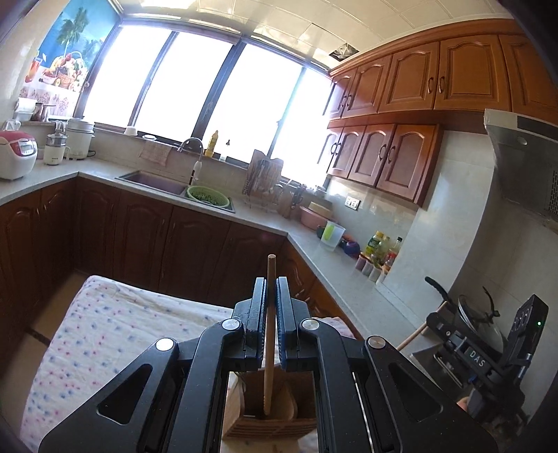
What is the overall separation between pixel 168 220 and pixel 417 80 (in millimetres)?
1599

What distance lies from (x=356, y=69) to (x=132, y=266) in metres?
2.205

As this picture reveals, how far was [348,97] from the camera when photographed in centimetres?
131.3

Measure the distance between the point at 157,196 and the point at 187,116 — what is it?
37.63 inches

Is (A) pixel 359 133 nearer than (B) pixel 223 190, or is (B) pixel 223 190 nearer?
(A) pixel 359 133

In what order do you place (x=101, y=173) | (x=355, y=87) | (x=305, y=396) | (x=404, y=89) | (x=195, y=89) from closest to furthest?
1. (x=305, y=396)
2. (x=404, y=89)
3. (x=101, y=173)
4. (x=355, y=87)
5. (x=195, y=89)

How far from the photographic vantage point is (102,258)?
3.673 feet

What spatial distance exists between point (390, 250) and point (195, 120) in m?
1.820

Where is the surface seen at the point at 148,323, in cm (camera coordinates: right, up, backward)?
(-26.3, -20.8, -38.8)

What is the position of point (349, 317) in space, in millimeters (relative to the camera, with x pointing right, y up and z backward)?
(283, -308, -666)

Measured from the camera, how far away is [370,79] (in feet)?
3.574

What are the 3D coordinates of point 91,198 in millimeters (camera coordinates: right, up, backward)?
(-1085, 189, -981)

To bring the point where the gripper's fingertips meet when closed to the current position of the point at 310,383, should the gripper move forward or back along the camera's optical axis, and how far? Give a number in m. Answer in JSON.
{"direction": "forward", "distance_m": 0.124}

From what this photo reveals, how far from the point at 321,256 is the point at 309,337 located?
1.088m

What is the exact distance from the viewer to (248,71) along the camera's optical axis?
1585mm

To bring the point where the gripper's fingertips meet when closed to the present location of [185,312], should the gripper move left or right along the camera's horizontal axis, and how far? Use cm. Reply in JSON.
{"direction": "left", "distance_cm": 20.1}

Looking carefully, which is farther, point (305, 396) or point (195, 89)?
point (195, 89)

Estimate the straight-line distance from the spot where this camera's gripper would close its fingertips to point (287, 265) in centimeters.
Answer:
113.2

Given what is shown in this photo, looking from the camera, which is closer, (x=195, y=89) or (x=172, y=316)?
(x=172, y=316)

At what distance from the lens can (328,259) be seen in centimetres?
112.9

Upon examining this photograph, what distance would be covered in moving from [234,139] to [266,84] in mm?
620

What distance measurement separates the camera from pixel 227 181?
1.688 meters

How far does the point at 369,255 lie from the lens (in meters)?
1.143

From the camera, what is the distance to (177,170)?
1555 mm

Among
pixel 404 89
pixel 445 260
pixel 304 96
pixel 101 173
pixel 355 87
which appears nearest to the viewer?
pixel 445 260

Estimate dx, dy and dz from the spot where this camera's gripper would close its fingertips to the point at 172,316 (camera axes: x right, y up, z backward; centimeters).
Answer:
(-22.5, -17.1, -30.9)

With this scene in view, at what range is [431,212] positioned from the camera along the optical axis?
0.762 meters
